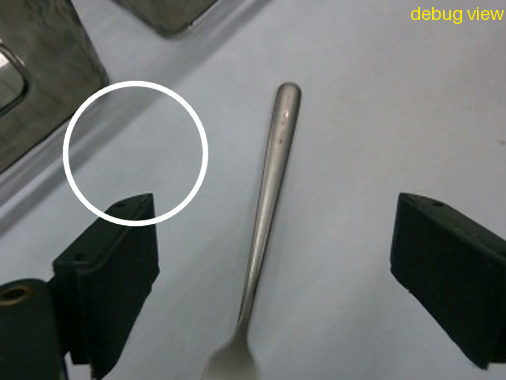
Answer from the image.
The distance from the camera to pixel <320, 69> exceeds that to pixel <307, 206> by 2.6 centimetres.
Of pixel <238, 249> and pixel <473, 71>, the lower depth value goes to pixel <238, 249>.
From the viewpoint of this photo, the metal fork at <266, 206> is 16.4 centimetres away.
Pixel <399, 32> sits 20.3 centimetres from the camera.
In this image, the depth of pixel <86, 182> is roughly 16.3 centimetres.
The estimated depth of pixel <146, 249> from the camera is 8.8 centimetres.
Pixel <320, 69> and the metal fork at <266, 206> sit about 8.7 centimetres from each other.
